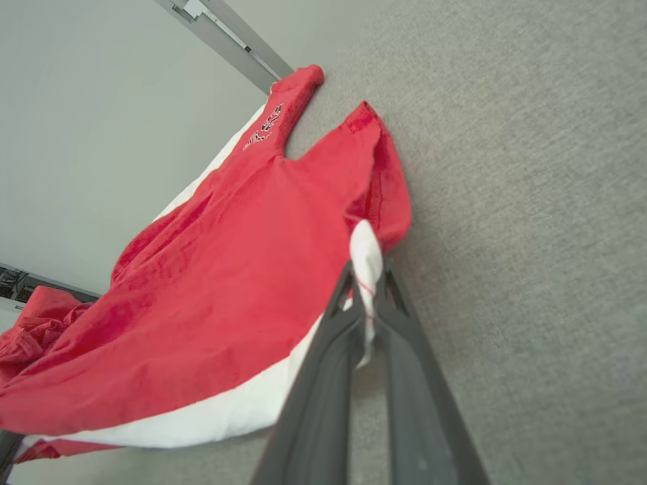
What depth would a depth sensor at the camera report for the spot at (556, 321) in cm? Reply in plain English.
The range from the camera to the spot at (556, 321) is 10.0 centimeters.
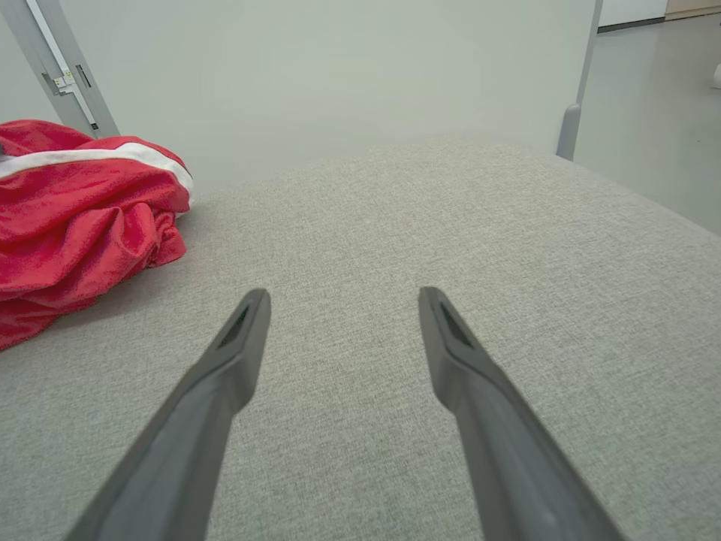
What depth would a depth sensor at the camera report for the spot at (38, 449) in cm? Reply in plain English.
The range from the camera to the spot at (38, 449) is 17.6 centimeters.
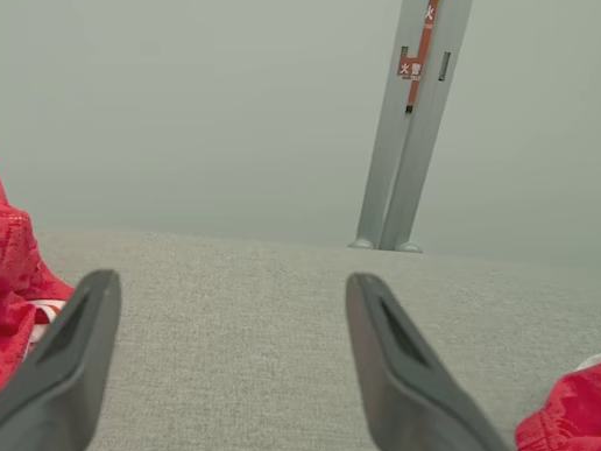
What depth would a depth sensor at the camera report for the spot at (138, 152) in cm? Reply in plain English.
The range from the camera to the spot at (138, 152) is 73.8 centimeters.
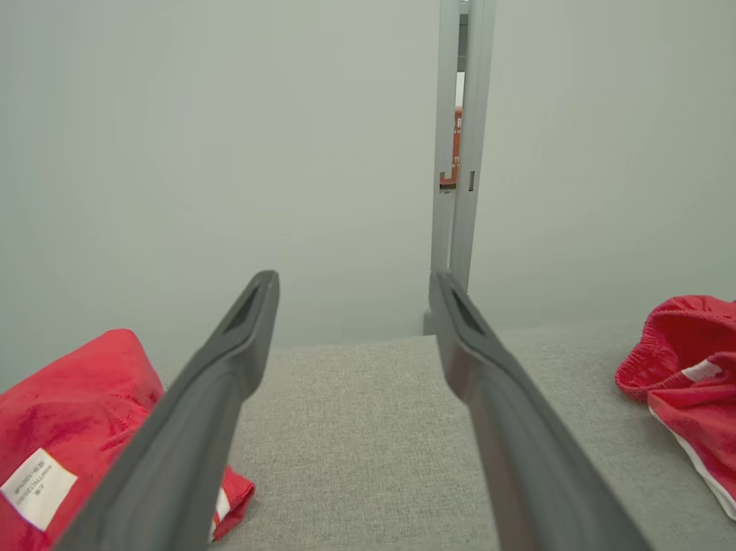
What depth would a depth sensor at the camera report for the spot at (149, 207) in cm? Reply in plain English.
The range from the camera to the spot at (149, 207) is 60.3 centimeters.
